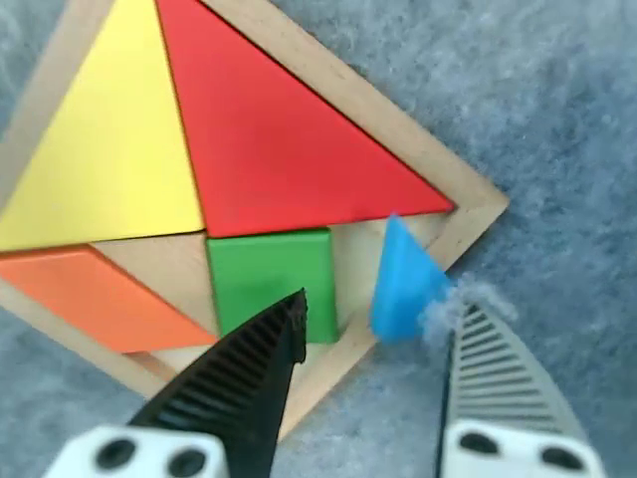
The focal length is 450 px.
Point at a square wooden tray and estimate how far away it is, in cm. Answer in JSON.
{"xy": [477, 203], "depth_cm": 12.2}
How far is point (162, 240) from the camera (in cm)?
13.2
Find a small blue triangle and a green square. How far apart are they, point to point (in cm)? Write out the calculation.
Small blue triangle: pixel (403, 278), depth ≈ 11.3 cm
Green square: pixel (269, 274), depth ≈ 13.3 cm
Gap in the image plane ≈ 3.6 cm
Depth gap = 13.3 − 11.3 = 2.0 cm
Total distance = √(gap in the image plane² + depth gap²) = √(3.6² + 2.0²) = 4.1 cm
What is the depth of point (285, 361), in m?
0.11
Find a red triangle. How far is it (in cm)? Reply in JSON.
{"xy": [279, 128], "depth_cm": 11.8}
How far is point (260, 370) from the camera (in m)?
0.10
